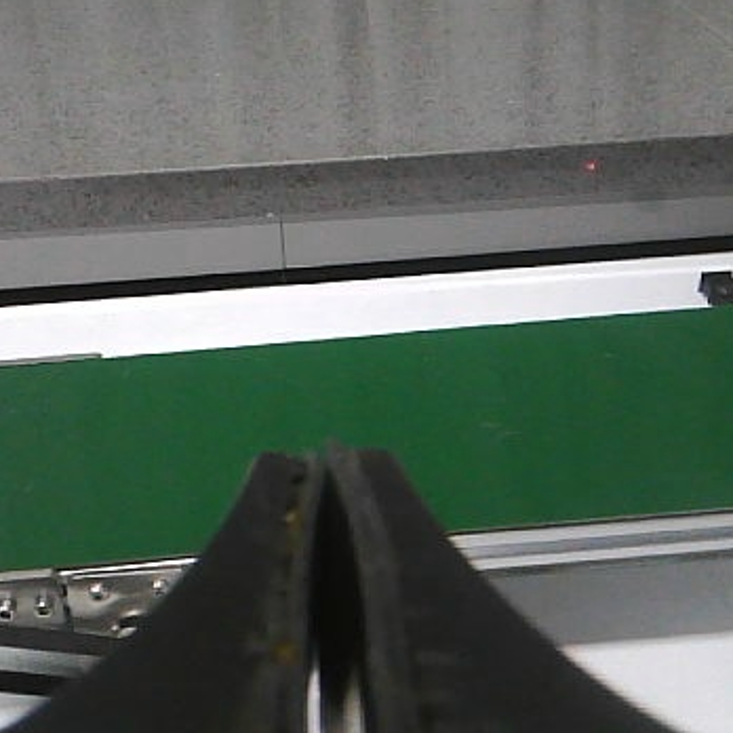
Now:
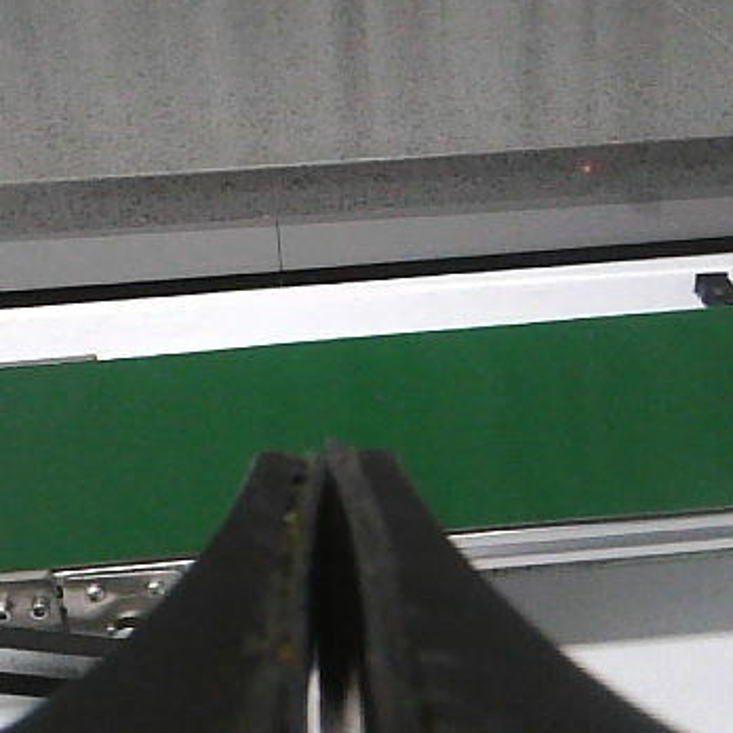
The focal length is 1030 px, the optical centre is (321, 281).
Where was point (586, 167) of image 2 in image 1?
[591, 165]
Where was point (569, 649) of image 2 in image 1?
[571, 650]
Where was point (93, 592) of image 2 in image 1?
[97, 591]
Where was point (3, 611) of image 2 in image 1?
[6, 610]
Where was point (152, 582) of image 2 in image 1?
[156, 581]
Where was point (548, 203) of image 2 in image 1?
[552, 201]
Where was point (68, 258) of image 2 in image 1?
[71, 255]
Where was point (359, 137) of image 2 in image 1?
[362, 135]
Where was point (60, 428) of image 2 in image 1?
[63, 427]
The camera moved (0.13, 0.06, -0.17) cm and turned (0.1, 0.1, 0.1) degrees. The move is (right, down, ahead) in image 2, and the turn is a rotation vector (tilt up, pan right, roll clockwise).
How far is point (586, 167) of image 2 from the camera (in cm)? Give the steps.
In image 1: (591, 165)
Lens distortion: small
Without the rotation = (591, 165) rotated by (-0.1, -0.1, -0.1) degrees = (589, 166)
Parallax in x = 589 - 586 = 3 px, too small to triangulate
Depth by eye ≈ 70.3 cm
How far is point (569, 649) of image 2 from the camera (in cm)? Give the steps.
In image 1: (571, 650)
Lens distortion: small
Without the rotation = (571, 650) rotated by (-0.1, -0.1, -0.1) degrees = (570, 651)
Parallax in y = 651 - 649 = 2 px, too small to triangulate
Depth by eye ≈ 45.6 cm
